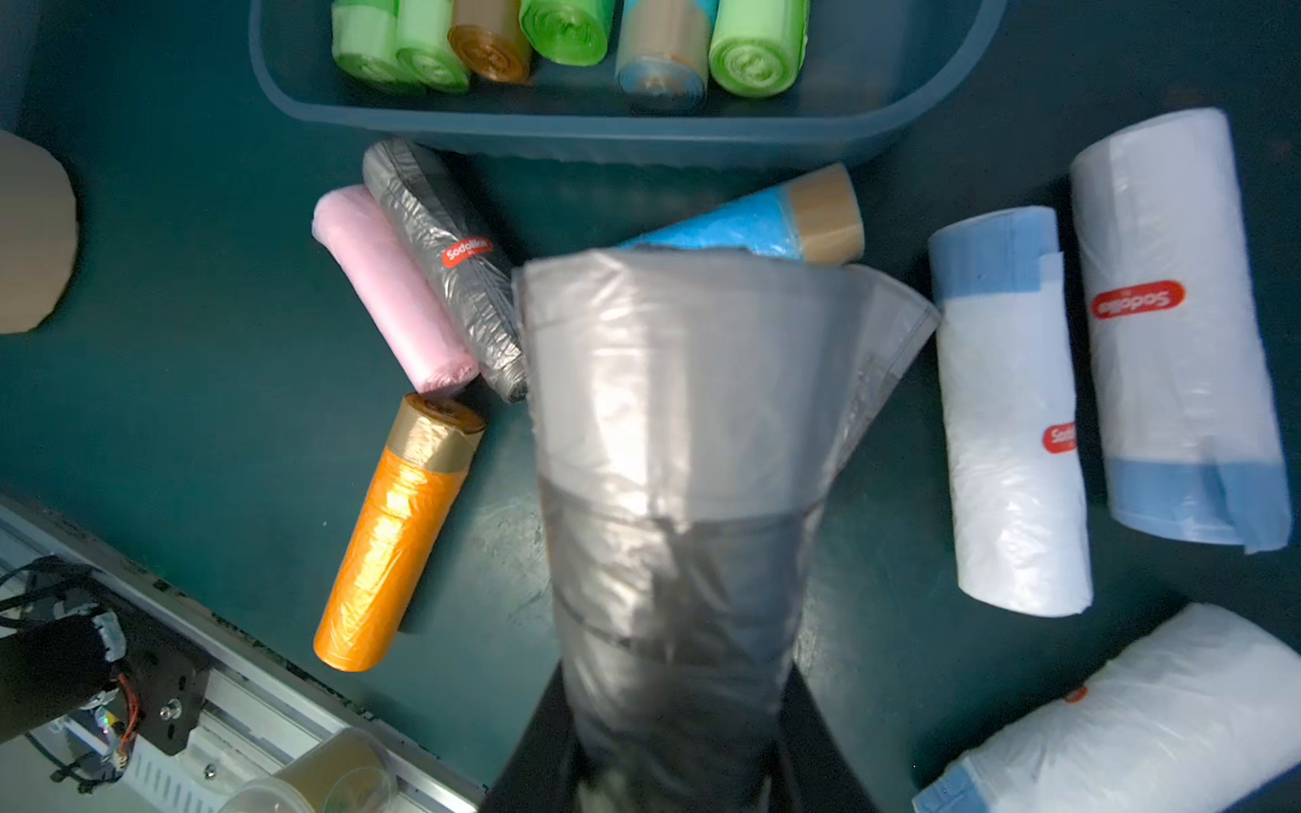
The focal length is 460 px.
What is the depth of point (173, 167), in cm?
35.8
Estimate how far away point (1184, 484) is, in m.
0.162
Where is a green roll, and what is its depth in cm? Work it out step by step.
Location: (761, 29)
Endpoints: (710, 48), (805, 48)
Size in the image = 805 − 710 = 95 px
Actual size ≈ 4.4 cm
Distance from the camera = focal length × actual size ÷ size in the image = 460 × 4.4 ÷ 95 = 21.3 cm
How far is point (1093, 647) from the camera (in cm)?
20.2
